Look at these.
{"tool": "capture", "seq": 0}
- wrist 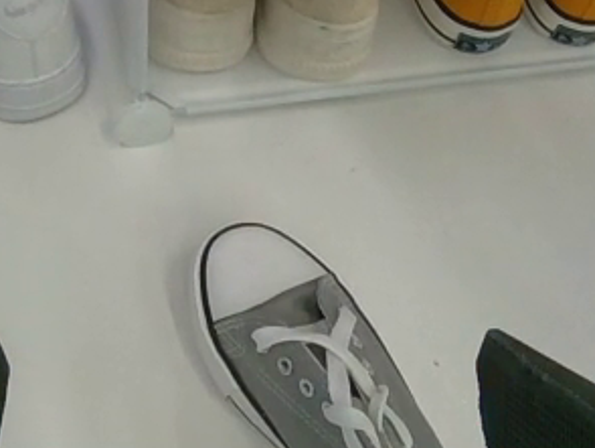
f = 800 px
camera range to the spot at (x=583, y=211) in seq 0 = 53 centimetres
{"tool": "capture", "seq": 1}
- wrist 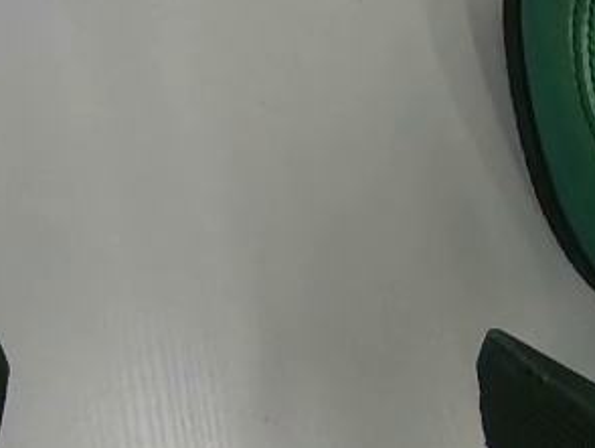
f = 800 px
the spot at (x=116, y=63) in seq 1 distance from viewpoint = 38 centimetres
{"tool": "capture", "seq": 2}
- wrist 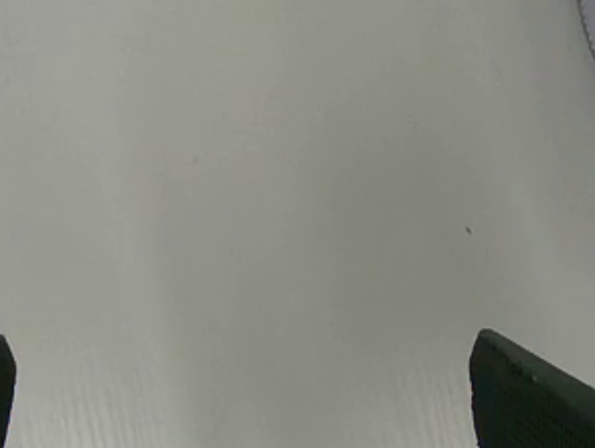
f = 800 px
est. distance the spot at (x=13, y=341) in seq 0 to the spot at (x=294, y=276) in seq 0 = 16 centimetres
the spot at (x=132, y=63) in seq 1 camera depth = 38 centimetres
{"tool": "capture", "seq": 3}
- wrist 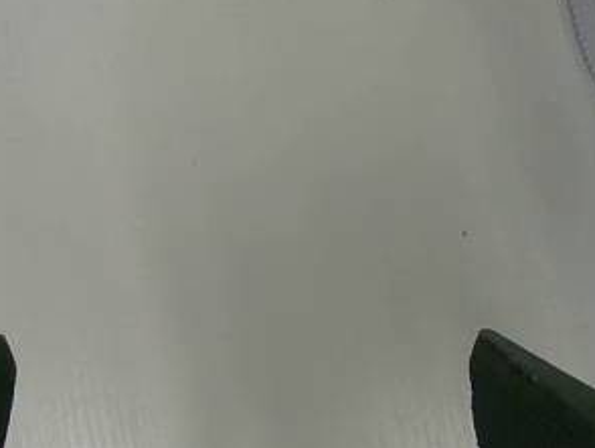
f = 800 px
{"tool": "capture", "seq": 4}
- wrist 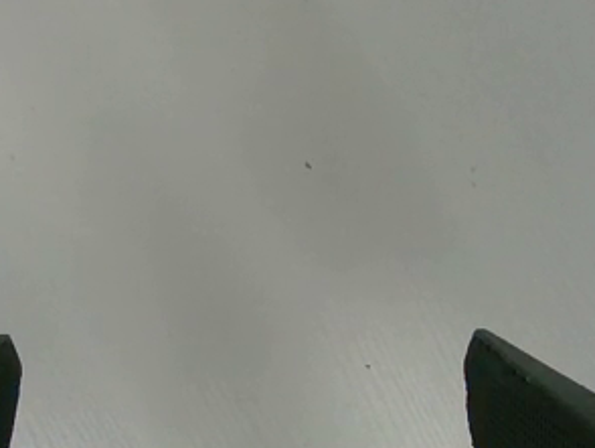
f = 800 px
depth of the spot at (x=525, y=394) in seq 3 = 12 centimetres
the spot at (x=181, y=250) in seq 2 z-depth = 39 centimetres
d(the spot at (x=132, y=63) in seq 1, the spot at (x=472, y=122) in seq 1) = 16 centimetres
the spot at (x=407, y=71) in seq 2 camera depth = 42 centimetres
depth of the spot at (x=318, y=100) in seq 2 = 41 centimetres
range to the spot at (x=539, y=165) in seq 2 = 42 centimetres
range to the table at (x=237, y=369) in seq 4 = 36 centimetres
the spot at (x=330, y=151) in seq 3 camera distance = 41 centimetres
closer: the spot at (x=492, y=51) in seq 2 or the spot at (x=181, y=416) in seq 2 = the spot at (x=181, y=416) in seq 2
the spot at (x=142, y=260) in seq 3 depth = 39 centimetres
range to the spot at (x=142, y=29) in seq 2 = 41 centimetres
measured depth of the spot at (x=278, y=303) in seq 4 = 37 centimetres
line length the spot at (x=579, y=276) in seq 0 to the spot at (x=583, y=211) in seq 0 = 5 centimetres
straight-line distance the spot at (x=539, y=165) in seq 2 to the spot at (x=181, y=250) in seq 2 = 19 centimetres
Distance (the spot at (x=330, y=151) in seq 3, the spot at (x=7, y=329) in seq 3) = 18 centimetres
